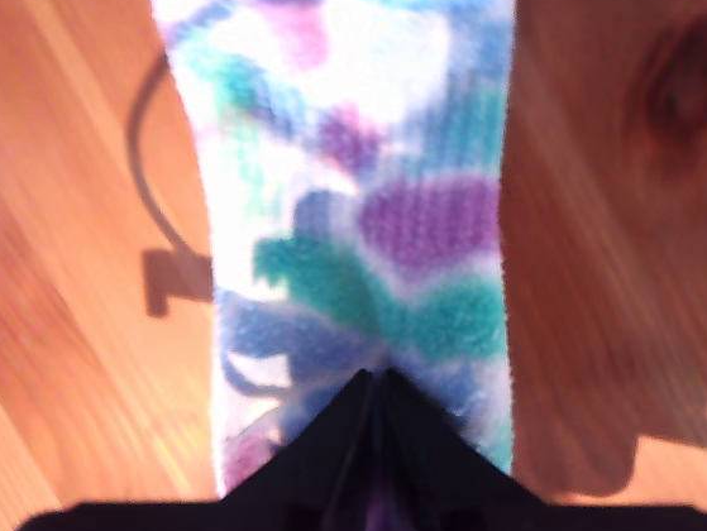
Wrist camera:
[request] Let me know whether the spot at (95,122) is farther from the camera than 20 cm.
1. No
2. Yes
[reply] 1.
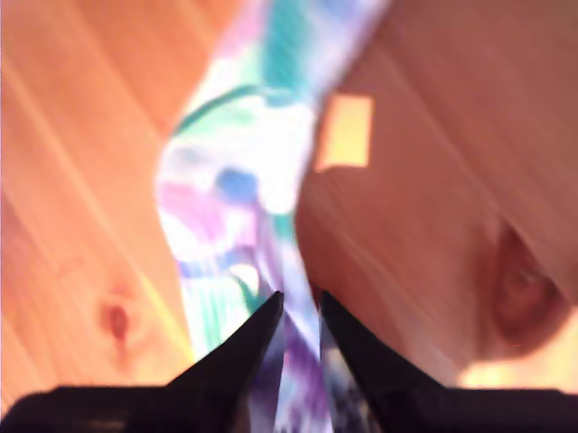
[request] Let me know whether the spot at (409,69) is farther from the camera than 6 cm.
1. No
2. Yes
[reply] 2.
